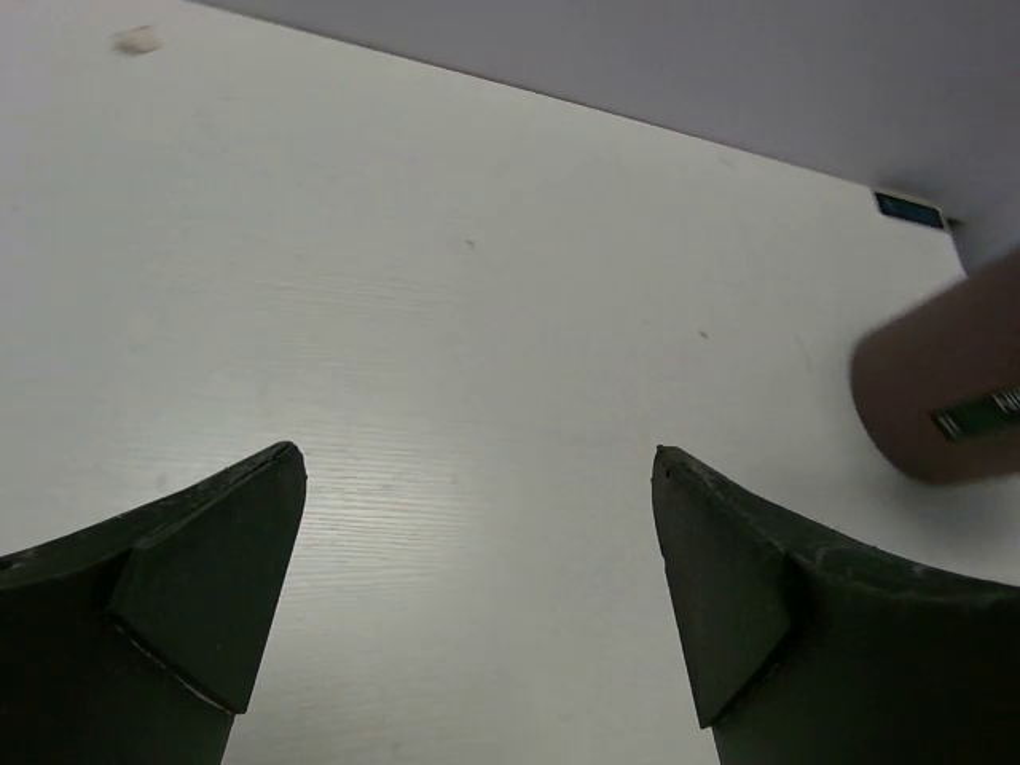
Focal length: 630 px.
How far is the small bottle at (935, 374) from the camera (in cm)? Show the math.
True size: about 15.6 cm
Opposite edges: (935, 297), (935, 482)
Apparent size = 482 - 297 = 185 px
Depth = focal length * true size / apparent size = 630 * 15.6 / 185 = 53.1 cm
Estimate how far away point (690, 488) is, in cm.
11.8
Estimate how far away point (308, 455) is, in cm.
36.9
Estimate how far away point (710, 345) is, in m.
0.515
